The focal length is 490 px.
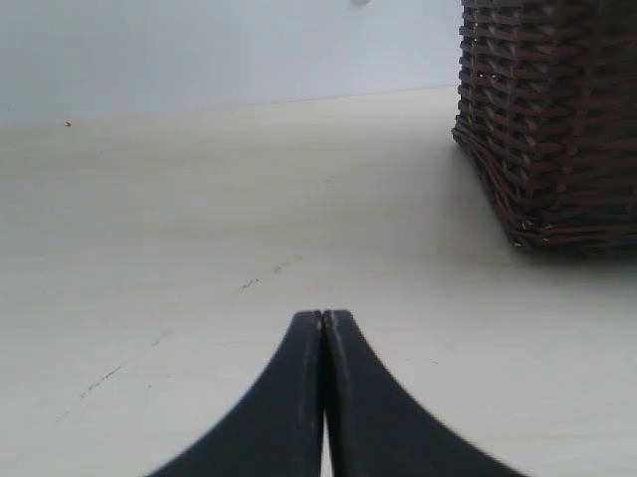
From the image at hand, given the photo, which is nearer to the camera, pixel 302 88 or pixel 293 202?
pixel 293 202

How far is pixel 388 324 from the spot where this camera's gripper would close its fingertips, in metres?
0.231

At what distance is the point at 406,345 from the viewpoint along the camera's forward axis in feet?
1.068

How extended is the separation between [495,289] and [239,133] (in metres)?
0.367

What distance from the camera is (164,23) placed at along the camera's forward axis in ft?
1.976

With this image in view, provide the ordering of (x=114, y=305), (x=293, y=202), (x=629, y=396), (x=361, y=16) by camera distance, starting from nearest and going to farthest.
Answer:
(x=629, y=396) < (x=114, y=305) < (x=293, y=202) < (x=361, y=16)

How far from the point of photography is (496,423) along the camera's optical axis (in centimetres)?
27.7

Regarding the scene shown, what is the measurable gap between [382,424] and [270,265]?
333 millimetres

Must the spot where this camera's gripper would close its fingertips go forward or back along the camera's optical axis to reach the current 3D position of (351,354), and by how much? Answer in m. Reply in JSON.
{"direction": "back", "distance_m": 0.027}

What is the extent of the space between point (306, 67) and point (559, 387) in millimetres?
493

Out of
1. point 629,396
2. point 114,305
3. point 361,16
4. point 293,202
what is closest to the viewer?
point 629,396

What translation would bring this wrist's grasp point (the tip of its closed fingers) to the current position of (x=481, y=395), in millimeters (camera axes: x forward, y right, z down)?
(173, 96, 74)

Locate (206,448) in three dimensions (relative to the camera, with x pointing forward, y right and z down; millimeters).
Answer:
(65, -14, 31)

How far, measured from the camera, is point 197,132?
2.017ft

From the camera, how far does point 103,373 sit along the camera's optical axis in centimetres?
32.3

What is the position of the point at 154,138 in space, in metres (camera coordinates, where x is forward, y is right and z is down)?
(0.606, -0.199, -0.096)

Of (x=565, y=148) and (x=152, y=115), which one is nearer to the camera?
(x=565, y=148)

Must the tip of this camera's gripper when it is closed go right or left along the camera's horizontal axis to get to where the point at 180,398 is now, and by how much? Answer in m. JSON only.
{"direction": "left", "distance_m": 0.085}

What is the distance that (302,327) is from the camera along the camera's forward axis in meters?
0.105

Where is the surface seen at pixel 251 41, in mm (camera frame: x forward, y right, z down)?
(625, -83, -223)

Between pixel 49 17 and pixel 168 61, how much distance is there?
0.140 m

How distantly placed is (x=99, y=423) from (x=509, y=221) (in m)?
0.326

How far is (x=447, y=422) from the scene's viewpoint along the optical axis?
0.915 ft

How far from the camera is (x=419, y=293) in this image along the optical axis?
363 millimetres

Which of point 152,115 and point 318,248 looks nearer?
point 318,248

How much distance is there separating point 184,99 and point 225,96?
0.054 m

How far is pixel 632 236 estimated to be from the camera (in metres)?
0.376
